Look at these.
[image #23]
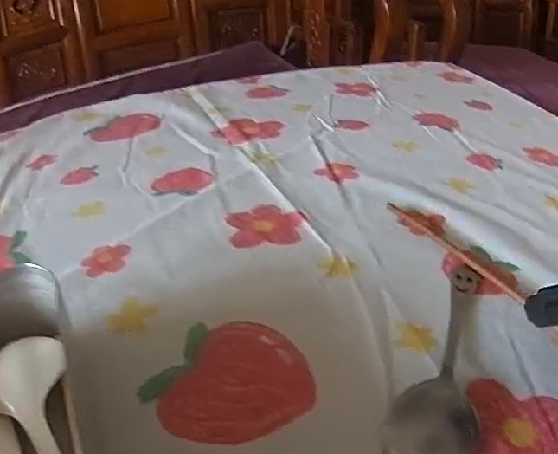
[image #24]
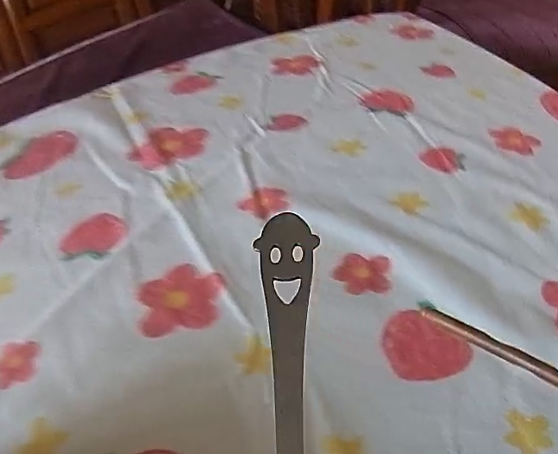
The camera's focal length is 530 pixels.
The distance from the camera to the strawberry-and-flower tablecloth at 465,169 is 38.4 centimetres.
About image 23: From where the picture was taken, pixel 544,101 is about 91.4 centimetres away.
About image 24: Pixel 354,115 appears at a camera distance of 45.1 centimetres.
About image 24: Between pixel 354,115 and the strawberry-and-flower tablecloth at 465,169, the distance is 11.1 centimetres.
